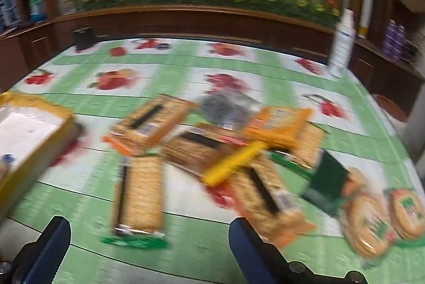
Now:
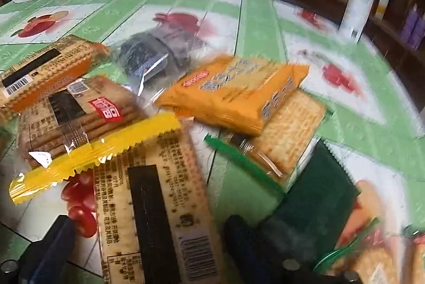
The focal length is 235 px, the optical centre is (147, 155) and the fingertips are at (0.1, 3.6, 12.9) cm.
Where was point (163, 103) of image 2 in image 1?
[244, 138]
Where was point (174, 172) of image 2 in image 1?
[262, 169]
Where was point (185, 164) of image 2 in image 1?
[266, 165]
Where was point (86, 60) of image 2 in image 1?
[183, 113]
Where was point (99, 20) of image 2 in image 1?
[166, 80]
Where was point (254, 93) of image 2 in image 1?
[290, 128]
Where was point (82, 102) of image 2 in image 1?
[214, 138]
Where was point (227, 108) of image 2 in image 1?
[280, 137]
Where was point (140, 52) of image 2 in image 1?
[221, 108]
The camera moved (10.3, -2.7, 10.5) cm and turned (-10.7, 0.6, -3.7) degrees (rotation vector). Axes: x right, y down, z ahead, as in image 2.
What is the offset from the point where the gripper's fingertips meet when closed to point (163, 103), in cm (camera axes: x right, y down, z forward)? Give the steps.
Match in image 1: (244, 138)
Lens distortion: too large to triangulate
Depth ≈ 15.8 cm
Right of the camera = (x − centre x) × depth ÷ focal length = (163 − 147) × 15.8 ÷ 235 = 1.1 cm
Down from the camera = (y − centre y) × depth ÷ focal length = (103 − 155) × 15.8 ÷ 235 = -3.5 cm
From the fingertips = (right, down, depth) − fingertips = (1.1, -3.5, 15.8) − (0.1, 3.6, 12.9) = (1.0, -7.1, 2.9) cm
Between the fingers? no
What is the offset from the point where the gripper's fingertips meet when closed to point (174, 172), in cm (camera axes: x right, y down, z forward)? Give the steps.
Match in image 1: (262, 169)
Lens distortion: too large to triangulate
Depth ≈ 11.4 cm
Right of the camera = (x − centre x) × depth ÷ focal length = (174 − 147) × 11.4 ÷ 235 = 1.3 cm
Down from the camera = (y − centre y) × depth ÷ focal length = (172 − 155) × 11.4 ÷ 235 = 0.8 cm
From the fingertips = (right, down, depth) − fingertips = (1.3, 0.8, 11.4) − (0.1, 3.6, 12.9) = (1.2, -2.8, -1.5) cm
Between the fingers? no
